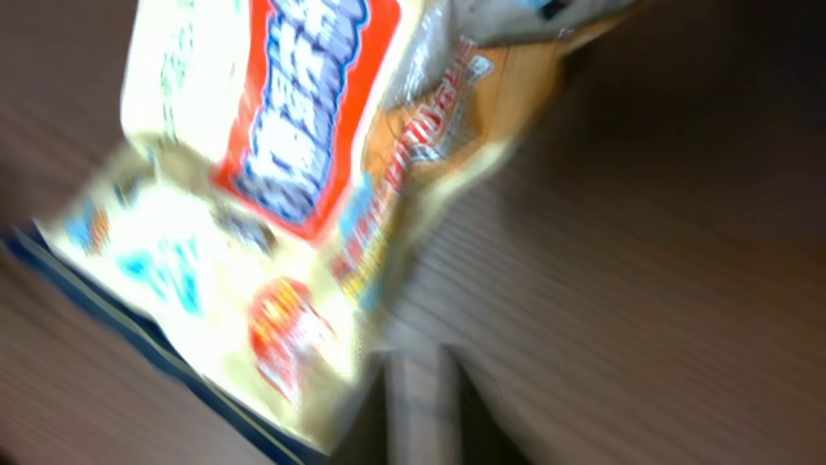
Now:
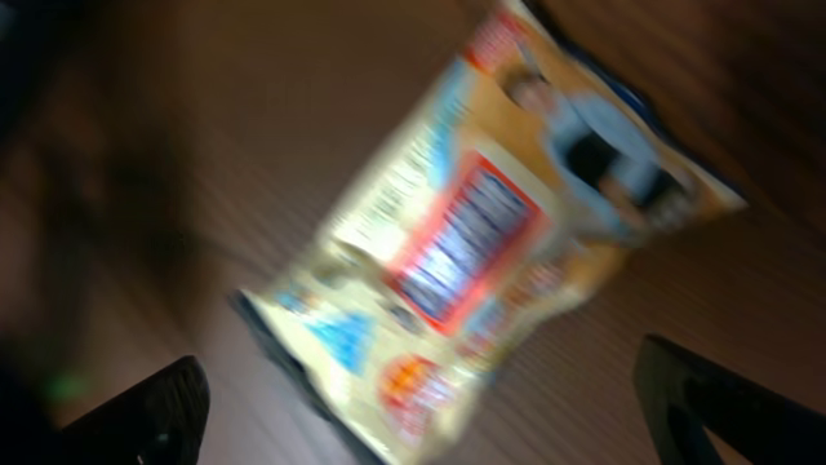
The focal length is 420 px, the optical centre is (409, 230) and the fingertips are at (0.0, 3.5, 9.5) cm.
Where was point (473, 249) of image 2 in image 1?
[314, 103]
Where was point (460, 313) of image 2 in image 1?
[324, 208]
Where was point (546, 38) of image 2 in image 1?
out of view
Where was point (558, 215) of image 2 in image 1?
[425, 10]
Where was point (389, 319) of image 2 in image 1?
[230, 237]
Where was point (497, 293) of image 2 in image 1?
[368, 168]
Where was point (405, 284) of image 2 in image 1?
[241, 179]
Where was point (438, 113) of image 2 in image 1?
out of view
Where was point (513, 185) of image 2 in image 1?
out of view
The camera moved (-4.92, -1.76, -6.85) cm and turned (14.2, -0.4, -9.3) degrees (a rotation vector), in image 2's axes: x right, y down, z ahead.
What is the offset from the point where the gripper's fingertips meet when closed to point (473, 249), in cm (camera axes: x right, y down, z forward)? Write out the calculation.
In image 1: (314, 103)
Lens distortion: small
Corrected for the turn = (314, 103) rotated by (-14.2, 0.4, 9.3) degrees = (334, 198)
Parallax in x = 334 − 473 = -139 px
Pixels from centre = 334 − 409 = -75 px
Depth = (focal length × move right − pixels from centre × move ahead) / parallax = (420 × (-4.92) − (-75) × (-6.85)) / (-139) = (-2066.4 − 513.75) / (-139) = -2580.15 / (-139) = 18.6 cm
Right of the camera = (x − centre x) × depth / focal length = (473 − 409) × 18.6 / 420 = 2.8 cm
Down from the camera = (y − centre y) × depth / focal length = (249 − 230) × 18.6 / 420 = 0.8 cm
Offset = (right, down, depth) − fingertips = (2.8, 0.8, 18.6) − (0.0, 3.5, 9.5) = (2.8, -2.7, 9.1) cm
Between the fingers? no
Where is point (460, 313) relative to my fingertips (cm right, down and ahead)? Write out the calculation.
In image 1: (324, 208)
Lens distortion: small
Corrected for the turn = (324, 208) rotated by (-14.2, 0.4, 9.3) degrees = (322, 299)
Parallax in x = 322 − 460 = -138 px
Pixels from centre = 322 − 409 = -87 px
Depth = (focal length × move right − pixels from centre × move ahead) / parallax = (420 × (-4.92) − (-87) × (-6.85)) / (-138) = (-2066.4 − 595.95) / (-138) = -2662.35 / (-138) = 19.3 cm
Right of the camera = (x − centre x) × depth / focal length = (460 − 409) × 19.3 / 420 = 2.3 cm
Down from the camera = (y − centre y) × depth / focal length = (313 − 230) × 19.3 / 420 = 3.8 cm
Offset = (right, down, depth) − fingertips = (2.3, 3.8, 19.3) − (0.0, 3.5, 9.5) = (2.3, 0.3, 9.8) cm
Between the fingers? no
